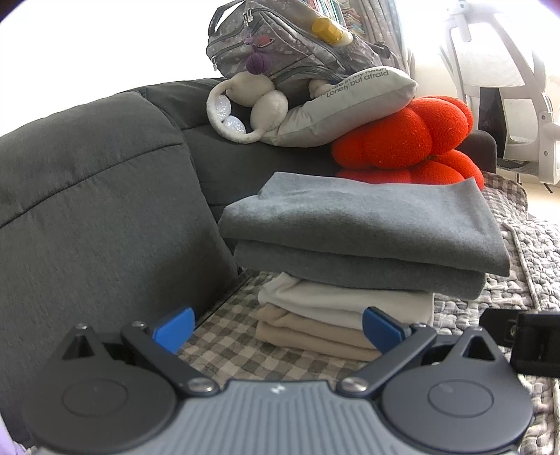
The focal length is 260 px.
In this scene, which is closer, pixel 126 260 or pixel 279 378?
pixel 279 378

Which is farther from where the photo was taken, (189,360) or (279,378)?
(189,360)

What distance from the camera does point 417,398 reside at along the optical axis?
0.046 m

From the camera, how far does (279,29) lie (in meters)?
0.387

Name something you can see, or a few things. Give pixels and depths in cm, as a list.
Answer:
- silver backpack (280, 46): 41.4 cm
- folded grey garment (353, 231): 21.6 cm
- grey pillow (342, 105): 43.9 cm
- white plush toy (252, 105): 54.7 cm

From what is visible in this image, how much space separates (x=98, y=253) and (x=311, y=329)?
280mm

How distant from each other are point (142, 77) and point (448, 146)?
0.777m

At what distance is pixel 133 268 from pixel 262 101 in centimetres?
44.1

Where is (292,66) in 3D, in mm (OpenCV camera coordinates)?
(31, -388, 468)

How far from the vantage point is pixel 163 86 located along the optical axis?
19.73 inches

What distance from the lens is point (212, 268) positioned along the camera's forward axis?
0.412m

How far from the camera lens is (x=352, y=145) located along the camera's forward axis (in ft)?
1.673

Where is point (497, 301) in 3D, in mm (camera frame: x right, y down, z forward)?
(277, 70, 238)

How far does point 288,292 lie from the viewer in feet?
0.892

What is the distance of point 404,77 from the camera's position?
0.350 meters

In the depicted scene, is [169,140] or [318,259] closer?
[318,259]

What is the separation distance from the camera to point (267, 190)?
32.1 cm

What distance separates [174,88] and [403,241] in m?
0.595
